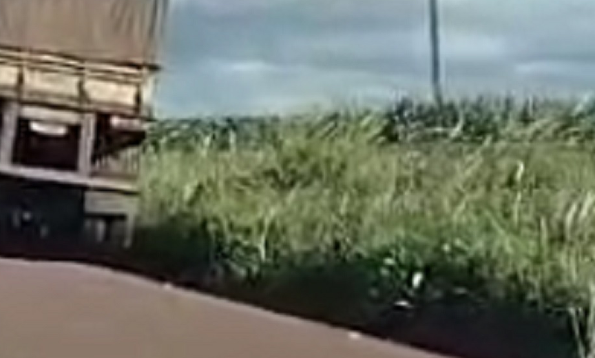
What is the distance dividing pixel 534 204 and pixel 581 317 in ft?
18.2

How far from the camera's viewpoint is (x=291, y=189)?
33.2 metres

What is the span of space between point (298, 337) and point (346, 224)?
6.46 metres

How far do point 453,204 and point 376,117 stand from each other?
14741 mm

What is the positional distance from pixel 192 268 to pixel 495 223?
25.1 ft

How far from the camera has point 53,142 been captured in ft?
100

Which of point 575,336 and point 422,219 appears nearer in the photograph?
point 575,336

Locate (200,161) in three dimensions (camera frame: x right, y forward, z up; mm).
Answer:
(-1511, 39141, 271)

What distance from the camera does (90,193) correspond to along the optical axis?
3090 cm

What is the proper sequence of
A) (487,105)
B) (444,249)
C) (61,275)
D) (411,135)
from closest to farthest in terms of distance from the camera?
1. (444,249)
2. (61,275)
3. (411,135)
4. (487,105)

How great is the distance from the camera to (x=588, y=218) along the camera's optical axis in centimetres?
2140

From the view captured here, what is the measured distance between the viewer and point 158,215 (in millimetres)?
33519

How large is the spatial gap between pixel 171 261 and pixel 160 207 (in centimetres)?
314

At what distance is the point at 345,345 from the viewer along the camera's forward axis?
19544 mm

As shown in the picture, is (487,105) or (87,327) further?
(487,105)

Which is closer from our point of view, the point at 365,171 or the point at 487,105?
the point at 365,171

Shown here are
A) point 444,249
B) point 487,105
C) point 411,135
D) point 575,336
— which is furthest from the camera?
point 487,105

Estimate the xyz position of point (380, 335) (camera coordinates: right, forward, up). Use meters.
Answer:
(0.70, 21.34, -1.33)

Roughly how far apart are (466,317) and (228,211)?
11141mm

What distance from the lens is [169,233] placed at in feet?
105

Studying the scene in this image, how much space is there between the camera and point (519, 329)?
19079 mm

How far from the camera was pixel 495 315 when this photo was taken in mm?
19744

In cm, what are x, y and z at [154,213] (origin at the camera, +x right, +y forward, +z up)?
(-193, 3386, -46)
